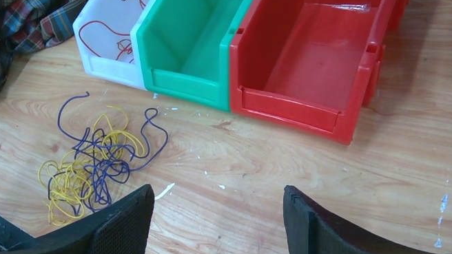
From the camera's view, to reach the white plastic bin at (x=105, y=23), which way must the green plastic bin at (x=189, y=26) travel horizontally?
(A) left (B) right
(A)
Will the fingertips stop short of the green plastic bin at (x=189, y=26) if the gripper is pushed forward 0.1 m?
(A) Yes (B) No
(A)
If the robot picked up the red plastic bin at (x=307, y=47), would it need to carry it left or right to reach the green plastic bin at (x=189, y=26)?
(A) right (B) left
(B)
